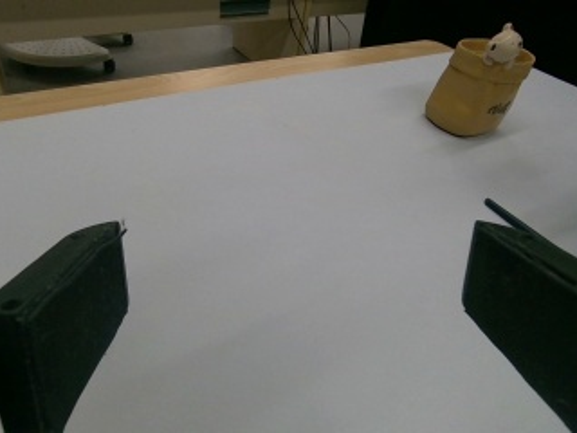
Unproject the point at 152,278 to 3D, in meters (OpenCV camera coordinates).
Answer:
(-0.083, 0.038, 0.232)

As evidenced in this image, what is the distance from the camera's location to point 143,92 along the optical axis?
0.435 metres

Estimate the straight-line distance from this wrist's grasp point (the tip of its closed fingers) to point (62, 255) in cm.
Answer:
6.0

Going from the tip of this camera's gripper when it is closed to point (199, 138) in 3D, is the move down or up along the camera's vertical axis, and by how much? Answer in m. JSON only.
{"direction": "up", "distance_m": 0.079}

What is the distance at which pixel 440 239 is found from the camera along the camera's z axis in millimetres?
297

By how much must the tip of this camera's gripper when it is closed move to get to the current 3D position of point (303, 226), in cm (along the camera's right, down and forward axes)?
(1.1, 0.0, 17.2)

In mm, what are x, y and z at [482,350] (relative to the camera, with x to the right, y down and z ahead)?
(109, 76, 231)

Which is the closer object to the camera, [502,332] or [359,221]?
[502,332]

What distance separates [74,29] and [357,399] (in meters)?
1.434

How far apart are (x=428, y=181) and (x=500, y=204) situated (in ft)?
0.195

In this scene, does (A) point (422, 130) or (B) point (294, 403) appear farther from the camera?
(A) point (422, 130)

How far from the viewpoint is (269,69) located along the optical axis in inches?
20.73

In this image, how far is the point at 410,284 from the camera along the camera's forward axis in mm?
260

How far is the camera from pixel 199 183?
1.002 feet

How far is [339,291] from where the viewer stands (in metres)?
0.247

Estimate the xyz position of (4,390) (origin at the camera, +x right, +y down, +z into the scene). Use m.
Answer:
(-0.046, 0.028, 0.059)

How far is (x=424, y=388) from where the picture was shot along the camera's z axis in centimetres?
20.8

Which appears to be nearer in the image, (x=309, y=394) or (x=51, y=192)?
(x=309, y=394)

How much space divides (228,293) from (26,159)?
206 mm

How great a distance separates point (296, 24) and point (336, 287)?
1.630 metres

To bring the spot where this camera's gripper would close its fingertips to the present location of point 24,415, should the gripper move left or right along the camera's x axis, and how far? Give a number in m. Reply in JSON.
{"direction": "left", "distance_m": 0.043}

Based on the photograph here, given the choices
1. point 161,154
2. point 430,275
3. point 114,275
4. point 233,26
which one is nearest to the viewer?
point 114,275

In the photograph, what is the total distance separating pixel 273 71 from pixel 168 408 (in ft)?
1.460

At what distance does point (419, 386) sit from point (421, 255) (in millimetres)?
98

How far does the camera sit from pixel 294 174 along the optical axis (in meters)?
0.331

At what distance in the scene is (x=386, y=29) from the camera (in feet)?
4.288

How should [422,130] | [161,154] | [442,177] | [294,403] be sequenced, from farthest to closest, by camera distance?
[422,130], [442,177], [161,154], [294,403]
